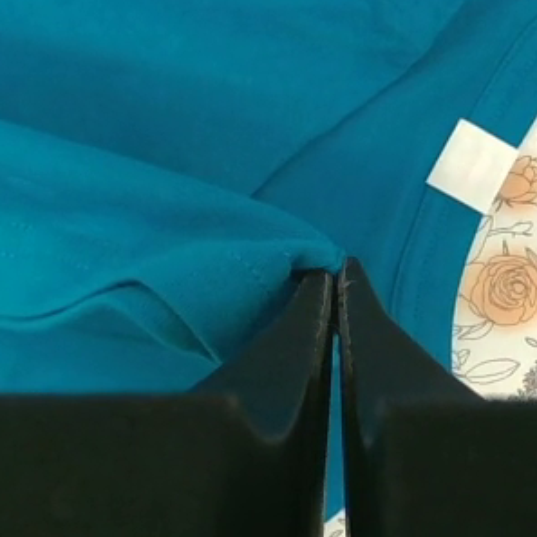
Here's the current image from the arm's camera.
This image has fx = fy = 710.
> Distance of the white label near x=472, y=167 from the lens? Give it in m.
0.246 metres, roughly.
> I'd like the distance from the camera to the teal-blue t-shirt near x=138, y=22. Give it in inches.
About 9.0 inches from the camera.
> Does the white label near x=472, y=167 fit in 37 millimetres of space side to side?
yes
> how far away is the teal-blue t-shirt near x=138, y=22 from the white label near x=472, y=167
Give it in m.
roughly 0.121 metres
